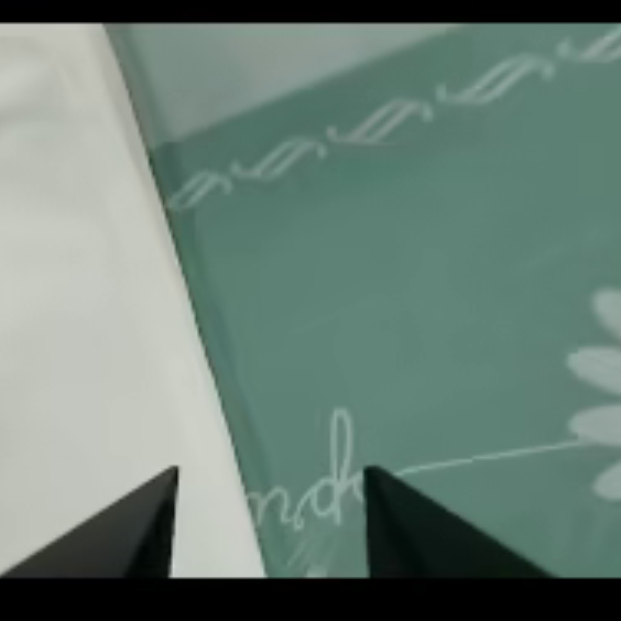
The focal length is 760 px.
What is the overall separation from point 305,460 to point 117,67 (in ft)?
0.52

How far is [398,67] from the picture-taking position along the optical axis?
24.1 centimetres

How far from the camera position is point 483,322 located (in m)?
0.25

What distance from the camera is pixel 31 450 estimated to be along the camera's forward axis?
33.2 cm

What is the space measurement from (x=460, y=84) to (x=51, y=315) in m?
0.18

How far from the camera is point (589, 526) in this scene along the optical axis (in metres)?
0.26

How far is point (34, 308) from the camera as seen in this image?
1.016ft

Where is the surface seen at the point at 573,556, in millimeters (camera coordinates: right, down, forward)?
(90, 85, 263)

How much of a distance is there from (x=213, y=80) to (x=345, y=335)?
0.10 metres

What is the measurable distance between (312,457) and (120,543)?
0.496ft

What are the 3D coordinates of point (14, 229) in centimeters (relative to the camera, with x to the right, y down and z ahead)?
(-12.0, -3.3, 30.3)

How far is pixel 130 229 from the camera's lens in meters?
0.29

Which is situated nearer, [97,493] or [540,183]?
[540,183]

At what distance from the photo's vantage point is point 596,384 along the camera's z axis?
24.6cm

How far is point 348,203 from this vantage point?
25.7 centimetres

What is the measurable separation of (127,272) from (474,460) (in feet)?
0.48

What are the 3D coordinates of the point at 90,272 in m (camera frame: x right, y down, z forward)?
(-0.087, -0.015, 0.296)

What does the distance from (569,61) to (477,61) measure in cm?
2.6

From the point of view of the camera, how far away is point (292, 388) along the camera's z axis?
281 millimetres
